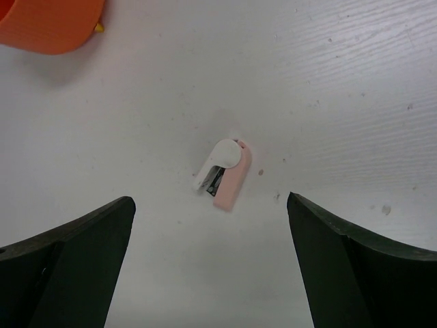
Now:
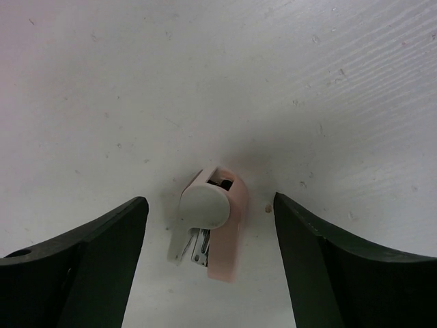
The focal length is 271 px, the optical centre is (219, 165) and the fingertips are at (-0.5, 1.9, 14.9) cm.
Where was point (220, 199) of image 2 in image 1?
[237, 150]
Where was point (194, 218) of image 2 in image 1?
[218, 158]
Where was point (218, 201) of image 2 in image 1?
[235, 151]
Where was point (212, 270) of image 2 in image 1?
[217, 199]
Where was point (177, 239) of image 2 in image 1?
[203, 172]
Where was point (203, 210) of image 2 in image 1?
[225, 155]
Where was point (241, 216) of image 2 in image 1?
[245, 169]
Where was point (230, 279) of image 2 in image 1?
[229, 210]
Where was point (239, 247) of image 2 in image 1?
[240, 190]
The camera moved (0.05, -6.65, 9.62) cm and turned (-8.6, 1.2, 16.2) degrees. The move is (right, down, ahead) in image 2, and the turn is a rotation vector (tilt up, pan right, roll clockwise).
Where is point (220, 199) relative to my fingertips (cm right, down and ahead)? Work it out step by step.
In image 1: (237, 150)
Lens distortion: small
Without the rotation = (237, 150) rotated by (8.6, -1.2, -16.2) degrees = (221, 105)
Disparity in y = 105 - 199 = -94 px
Pixels from centre = 105 - 165 = -60 px
Depth = (focal length · move down - pixels from centre · move ahead) / disparity = (271 · (-6.65) - (-60) · 9.62) / (-94) = (-1802.15 - (-577.2)) / (-94) = -1224.95 / (-94) = 13.0 cm
Right of the camera = (x - centre x) · depth / focal length = (220 - 219) · 13.0 / 271 = 0.0 cm
Down from the camera = (y - centre y) · depth / focal length = (199 - 165) · 13.0 / 271 = 1.6 cm
From the fingertips = (right, down, depth) - fingertips = (0.0, 1.6, 13.0) - (-0.5, 1.9, 14.9) = (0.5, -0.3, -1.9) cm
If I closed now, would that point be between the fingertips? maybe
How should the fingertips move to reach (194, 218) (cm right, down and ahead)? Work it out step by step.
In image 1: (218, 158)
Lens distortion: small
Without the rotation = (218, 158) rotated by (8.6, -1.2, -16.2) degrees = (205, 119)
Disparity in y = 119 - 218 = -99 px
Pixels from centre = 119 - 165 = -46 px
Depth = (focal length · move down - pixels from centre · move ahead) / disparity = (271 · (-6.65) - (-46) · 9.62) / (-99) = (-1802.15 - (-442.52)) / (-99) = -1359.63 / (-99) = 13.7 cm
Right of the camera = (x - centre x) · depth / focal length = (194 - 219) · 13.7 / 271 = -1.3 cm
Down from the camera = (y - centre y) · depth / focal length = (218 - 165) · 13.7 / 271 = 2.7 cm
From the fingertips = (right, down, depth) - fingertips = (-1.3, 2.7, 13.7) - (-0.5, 1.9, 14.9) = (-0.8, 0.8, -1.2) cm
If I closed now, would that point be between the fingertips? yes
